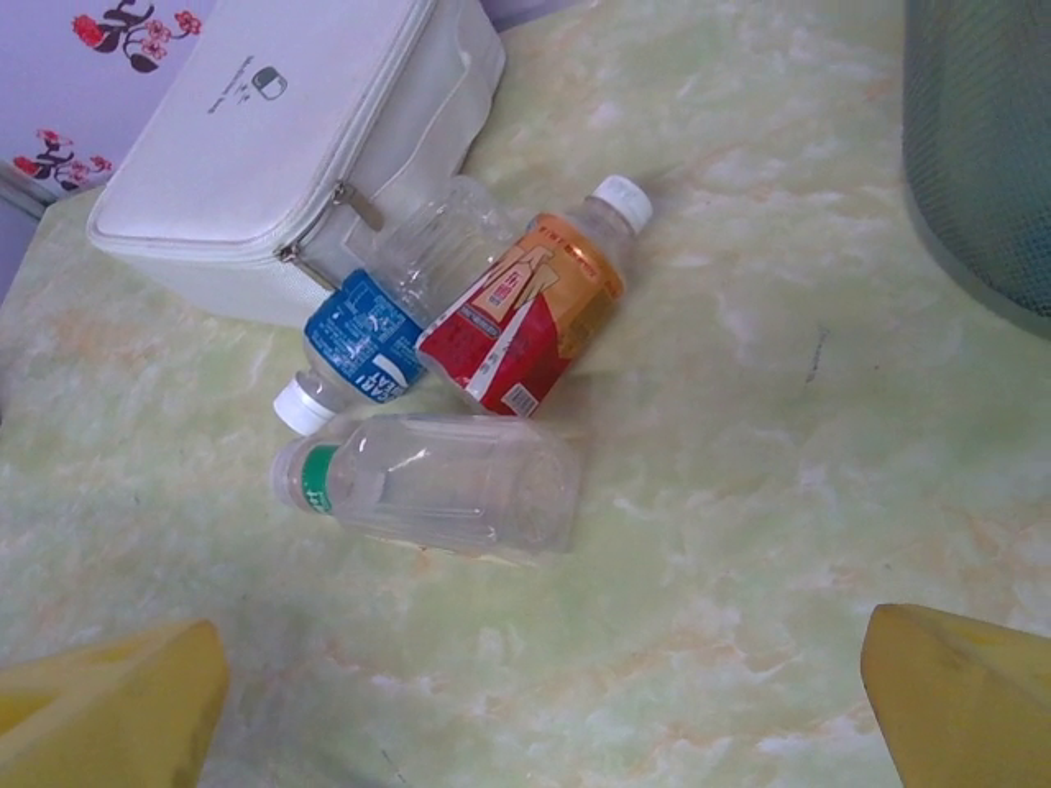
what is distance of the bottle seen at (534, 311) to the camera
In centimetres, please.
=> around 28.9 centimetres
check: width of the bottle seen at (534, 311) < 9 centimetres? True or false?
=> true
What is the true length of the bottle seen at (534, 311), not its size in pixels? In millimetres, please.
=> around 131 millimetres
